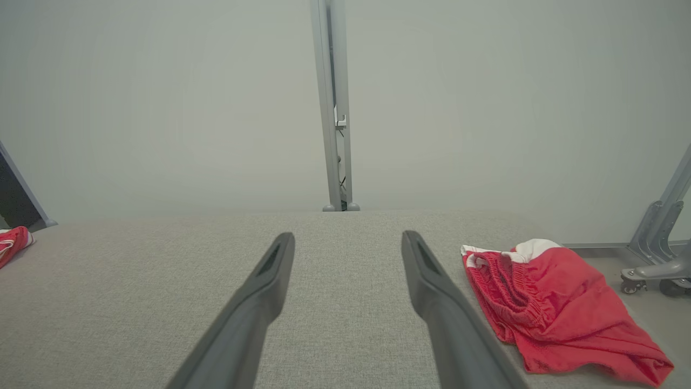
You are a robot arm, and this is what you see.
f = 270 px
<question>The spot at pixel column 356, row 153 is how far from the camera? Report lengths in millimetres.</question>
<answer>Its depth is about 750 mm.</answer>
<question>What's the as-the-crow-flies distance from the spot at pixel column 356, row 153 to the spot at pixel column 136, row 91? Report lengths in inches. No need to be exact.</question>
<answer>I get 24 in.</answer>
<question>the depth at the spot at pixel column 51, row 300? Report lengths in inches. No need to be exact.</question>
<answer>Its depth is about 13 in.</answer>
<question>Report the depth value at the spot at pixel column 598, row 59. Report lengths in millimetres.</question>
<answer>The spot at pixel column 598, row 59 sits about 606 mm away.</answer>
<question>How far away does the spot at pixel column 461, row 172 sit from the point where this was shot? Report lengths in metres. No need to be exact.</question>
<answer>It's roughly 0.75 m from the lens.</answer>
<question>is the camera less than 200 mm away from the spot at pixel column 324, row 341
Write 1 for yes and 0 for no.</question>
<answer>0</answer>
